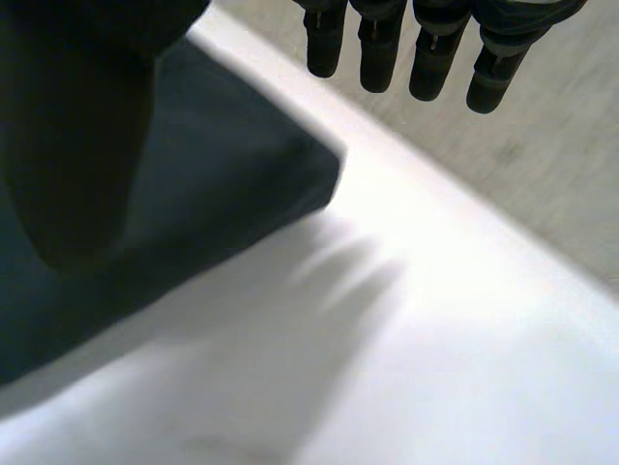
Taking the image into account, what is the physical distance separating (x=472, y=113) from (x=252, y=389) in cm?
50.2

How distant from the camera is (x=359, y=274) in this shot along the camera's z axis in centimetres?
25.6

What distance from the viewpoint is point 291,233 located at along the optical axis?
255 mm

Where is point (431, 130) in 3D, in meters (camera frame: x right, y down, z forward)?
(0.187, -0.147, 0.567)

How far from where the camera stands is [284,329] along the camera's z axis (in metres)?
0.194

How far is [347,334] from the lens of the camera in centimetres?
21.0

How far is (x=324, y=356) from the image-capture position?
191mm

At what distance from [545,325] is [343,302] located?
210mm

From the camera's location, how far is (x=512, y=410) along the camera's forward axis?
0.731 feet

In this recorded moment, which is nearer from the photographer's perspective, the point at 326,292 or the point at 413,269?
the point at 326,292

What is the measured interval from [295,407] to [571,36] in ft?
1.725

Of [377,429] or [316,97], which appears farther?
[316,97]

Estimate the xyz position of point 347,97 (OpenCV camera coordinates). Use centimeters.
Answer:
(6.9, -21.8, 62.9)

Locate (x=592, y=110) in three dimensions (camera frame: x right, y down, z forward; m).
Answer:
(0.345, -0.142, 0.454)

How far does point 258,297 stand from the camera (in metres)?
0.202

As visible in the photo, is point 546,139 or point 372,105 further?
point 372,105

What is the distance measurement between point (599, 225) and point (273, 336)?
0.487 metres

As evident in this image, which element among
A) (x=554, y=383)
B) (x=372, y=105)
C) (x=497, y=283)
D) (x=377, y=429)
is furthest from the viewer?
(x=372, y=105)

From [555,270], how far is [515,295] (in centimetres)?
15.6

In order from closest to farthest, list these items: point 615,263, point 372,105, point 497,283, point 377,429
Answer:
1. point 377,429
2. point 497,283
3. point 615,263
4. point 372,105

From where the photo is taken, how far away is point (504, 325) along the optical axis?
11.52 inches

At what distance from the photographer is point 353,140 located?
0.467 m

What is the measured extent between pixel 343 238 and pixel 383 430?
13.8cm
